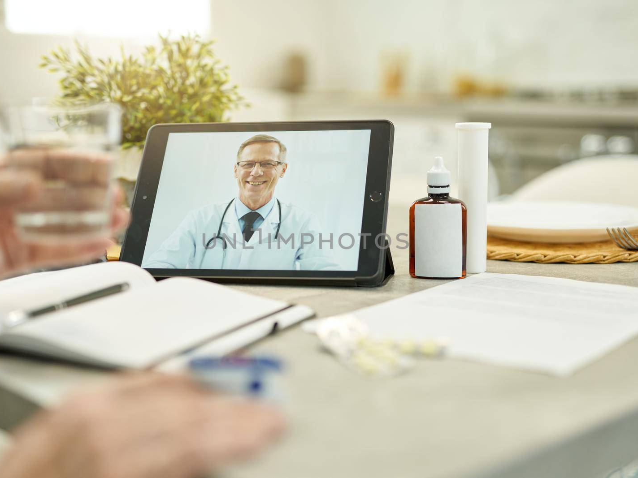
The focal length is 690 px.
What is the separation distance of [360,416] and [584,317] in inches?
12.8

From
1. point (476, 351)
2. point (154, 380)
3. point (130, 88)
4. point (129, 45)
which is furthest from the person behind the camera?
point (129, 45)

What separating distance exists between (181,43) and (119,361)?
79 centimetres

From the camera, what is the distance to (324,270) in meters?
0.84

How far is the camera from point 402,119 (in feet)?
14.3

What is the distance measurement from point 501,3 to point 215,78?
349 centimetres

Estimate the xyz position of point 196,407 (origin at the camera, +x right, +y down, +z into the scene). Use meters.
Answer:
(-0.07, 0.10, 0.42)

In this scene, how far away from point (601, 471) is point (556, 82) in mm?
3846

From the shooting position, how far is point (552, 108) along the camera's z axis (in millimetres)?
3574

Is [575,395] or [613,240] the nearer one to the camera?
[575,395]

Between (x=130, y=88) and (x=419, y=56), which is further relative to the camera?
(x=419, y=56)

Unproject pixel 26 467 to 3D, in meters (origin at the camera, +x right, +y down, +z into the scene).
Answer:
(-0.17, 0.13, 0.39)

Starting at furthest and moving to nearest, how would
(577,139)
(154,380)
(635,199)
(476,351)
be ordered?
1. (577,139)
2. (635,199)
3. (476,351)
4. (154,380)

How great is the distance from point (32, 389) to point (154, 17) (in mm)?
4426

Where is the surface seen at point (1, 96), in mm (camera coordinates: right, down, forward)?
(-1755, -790, 3769)

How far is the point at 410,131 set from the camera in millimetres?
4310

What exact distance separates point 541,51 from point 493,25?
40cm

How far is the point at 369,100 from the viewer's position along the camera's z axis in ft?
15.0

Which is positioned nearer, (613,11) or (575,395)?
(575,395)

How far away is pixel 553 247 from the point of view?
3.49ft

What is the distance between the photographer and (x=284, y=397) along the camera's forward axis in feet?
1.55

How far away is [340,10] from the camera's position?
5.32 meters

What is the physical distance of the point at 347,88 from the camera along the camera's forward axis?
5.35m
